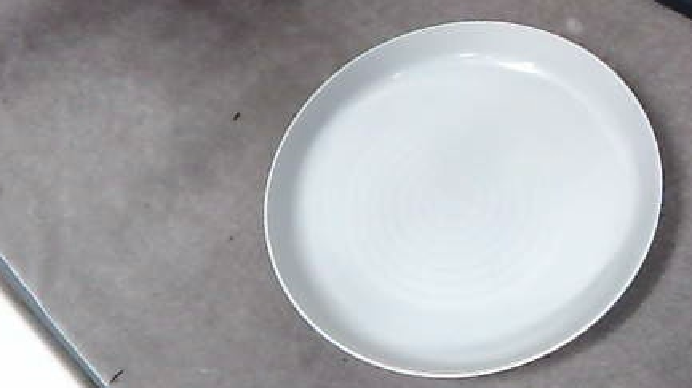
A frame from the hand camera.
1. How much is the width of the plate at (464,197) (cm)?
18.6 centimetres.
